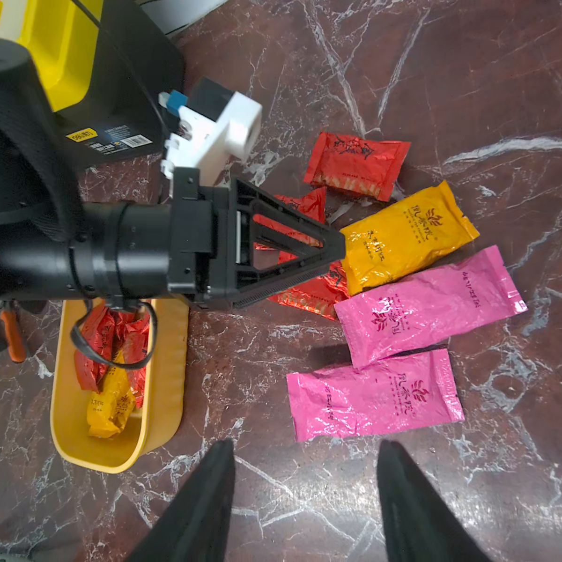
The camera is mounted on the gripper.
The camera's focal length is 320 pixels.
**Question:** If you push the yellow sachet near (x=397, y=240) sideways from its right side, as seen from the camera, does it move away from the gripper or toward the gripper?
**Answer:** toward the gripper

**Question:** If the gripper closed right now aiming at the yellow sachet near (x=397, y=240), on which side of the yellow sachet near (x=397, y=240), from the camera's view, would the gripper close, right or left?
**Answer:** left

